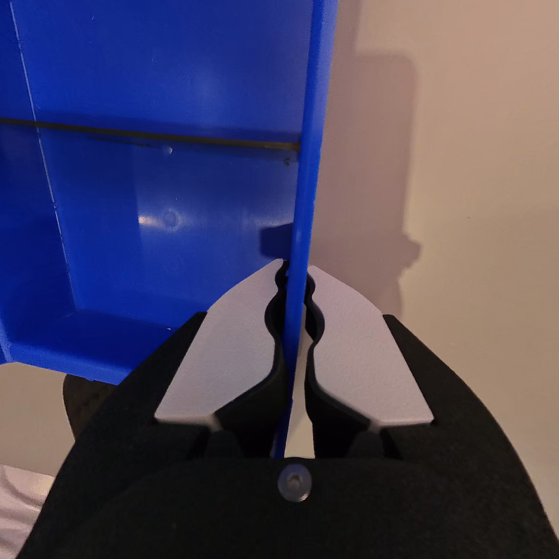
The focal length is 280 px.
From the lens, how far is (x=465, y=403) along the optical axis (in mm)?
63

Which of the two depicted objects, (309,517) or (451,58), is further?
(451,58)

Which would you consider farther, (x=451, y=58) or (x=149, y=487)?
(x=451, y=58)

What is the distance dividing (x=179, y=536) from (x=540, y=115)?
0.673ft

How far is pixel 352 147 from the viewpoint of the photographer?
155 millimetres

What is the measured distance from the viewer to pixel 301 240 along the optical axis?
89mm

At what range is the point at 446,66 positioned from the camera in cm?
13.4

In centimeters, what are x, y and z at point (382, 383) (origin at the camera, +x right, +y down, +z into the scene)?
(2.7, 2.7, 6.8)

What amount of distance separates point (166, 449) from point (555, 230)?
7.92 inches

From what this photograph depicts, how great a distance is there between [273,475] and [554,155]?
18.9 cm

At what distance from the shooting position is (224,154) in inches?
6.69

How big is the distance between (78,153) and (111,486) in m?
0.212

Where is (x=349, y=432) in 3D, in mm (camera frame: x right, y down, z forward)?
(17, 37, 65)

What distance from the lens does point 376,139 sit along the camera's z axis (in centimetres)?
15.1

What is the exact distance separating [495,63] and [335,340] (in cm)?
15.5

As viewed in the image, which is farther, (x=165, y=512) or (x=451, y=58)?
(x=451, y=58)

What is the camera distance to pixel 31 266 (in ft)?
0.675

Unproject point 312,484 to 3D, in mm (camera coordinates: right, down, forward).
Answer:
(6, 36, 47)

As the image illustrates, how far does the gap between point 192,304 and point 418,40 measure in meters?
0.202

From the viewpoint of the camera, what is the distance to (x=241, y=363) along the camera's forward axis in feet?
0.248

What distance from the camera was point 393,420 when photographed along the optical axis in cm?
6.0
